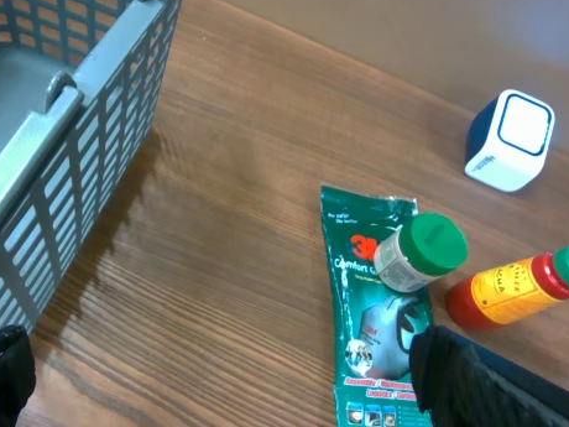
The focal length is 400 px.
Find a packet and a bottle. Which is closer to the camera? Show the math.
Packet: at (381, 316), depth ≈ 44.8 cm
Bottle: at (511, 291), depth ≈ 40.7 cm
Comparison: 40.7 < 44.8
Answer: bottle
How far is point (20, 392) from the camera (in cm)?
9.1
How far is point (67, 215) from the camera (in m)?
0.295
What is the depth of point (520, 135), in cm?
57.3
